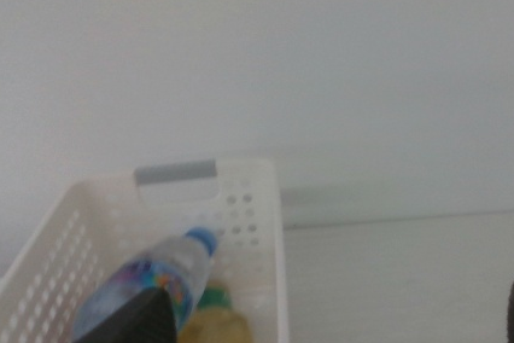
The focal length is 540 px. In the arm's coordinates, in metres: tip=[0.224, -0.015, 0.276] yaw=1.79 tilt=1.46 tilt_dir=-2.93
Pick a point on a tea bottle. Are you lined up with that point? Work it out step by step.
Tea bottle: pixel (220, 331)
Where the gripper would land if it went straight down: below the image
Offset right in the image ≈ -0.096 m
Offset up in the image ≈ 0.239 m
Image right, in the arm's axes = (cos(yaw), sin(yaw)) = (cos(1.79), sin(1.79)) = (-0.217, 0.976)
Image up, in the arm's axes = (-sin(yaw), cos(yaw)) = (-0.976, -0.217)
Move = offset right · image right + offset up · image up = -0.096 · (-0.217, 0.976) + 0.239 · (-0.976, -0.217) = (-0.212, -0.146) m
New position = tip + move = (0.224, -0.015) + (-0.212, -0.146) = (0.012, -0.161) m
Length of the move = √((-0.212)² + (-0.146)²) = 0.257 m
Lined up (within 0.02 m)? 0.257 ≥ 0.02, so no
